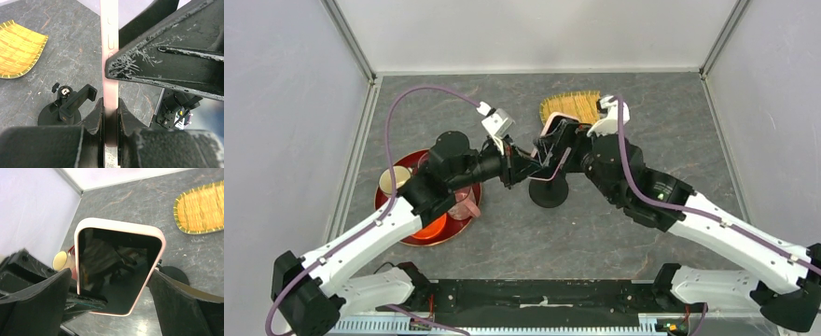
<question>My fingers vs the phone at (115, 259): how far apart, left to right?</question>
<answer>Right: 0.2 inches</answer>
